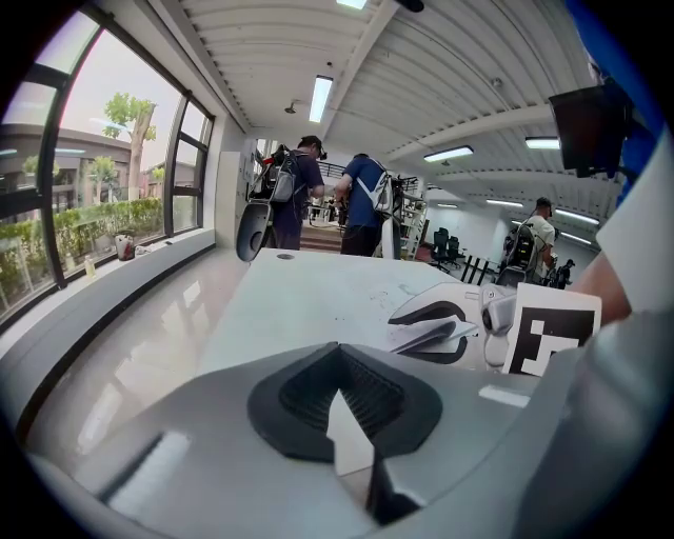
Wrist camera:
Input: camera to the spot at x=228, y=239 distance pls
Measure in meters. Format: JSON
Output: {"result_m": 2.892}
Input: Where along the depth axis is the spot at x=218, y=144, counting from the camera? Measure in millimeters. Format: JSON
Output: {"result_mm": 2138}
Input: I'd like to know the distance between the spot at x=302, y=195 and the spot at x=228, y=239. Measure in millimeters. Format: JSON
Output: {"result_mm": 2642}
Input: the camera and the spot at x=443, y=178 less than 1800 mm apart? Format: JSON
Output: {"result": false}
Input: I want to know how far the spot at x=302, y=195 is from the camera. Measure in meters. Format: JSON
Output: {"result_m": 1.127}
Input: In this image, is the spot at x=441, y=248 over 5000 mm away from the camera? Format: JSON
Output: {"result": false}
